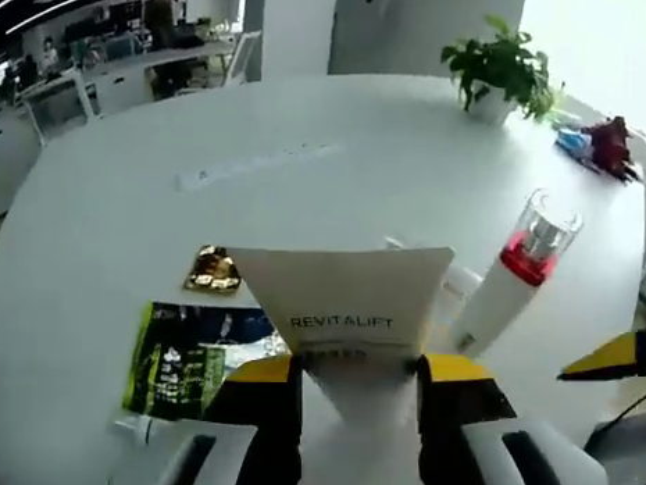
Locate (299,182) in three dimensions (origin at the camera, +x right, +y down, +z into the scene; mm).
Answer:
(-36, -89, 437)

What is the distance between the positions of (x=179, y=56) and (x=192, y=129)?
186.1 centimetres

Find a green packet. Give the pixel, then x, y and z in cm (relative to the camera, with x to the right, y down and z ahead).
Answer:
(182, 367), at (-12.4, 10.9, 22.0)

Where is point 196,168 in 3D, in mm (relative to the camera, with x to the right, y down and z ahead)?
(-219, -121, 461)

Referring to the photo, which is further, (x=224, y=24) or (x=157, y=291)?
(x=224, y=24)

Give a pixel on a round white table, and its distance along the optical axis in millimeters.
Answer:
(113, 235), 334 millimeters

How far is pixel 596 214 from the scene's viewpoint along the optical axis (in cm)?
42.7

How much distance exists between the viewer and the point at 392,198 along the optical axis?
0.418 meters

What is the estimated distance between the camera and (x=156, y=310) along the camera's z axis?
25.9cm

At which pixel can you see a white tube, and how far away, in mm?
(346, 300), 77 mm

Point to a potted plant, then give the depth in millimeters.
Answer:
[502,71], 615 millimeters

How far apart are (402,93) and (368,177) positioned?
2.085ft

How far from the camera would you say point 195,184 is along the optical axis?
1.402 feet

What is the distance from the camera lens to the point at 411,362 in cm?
9.7

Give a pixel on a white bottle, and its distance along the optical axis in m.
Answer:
(513,277), 0.158 m

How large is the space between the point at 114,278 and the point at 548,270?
414 millimetres

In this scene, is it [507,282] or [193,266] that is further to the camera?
[193,266]

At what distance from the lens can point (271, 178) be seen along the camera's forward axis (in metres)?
0.444

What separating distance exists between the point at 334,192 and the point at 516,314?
11.89 inches

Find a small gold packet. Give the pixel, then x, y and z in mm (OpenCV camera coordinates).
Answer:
[211,268], at (-122, 30, 306)

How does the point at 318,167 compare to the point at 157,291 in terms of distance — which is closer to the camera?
the point at 157,291

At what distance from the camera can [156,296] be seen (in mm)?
274

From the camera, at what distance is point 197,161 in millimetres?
478
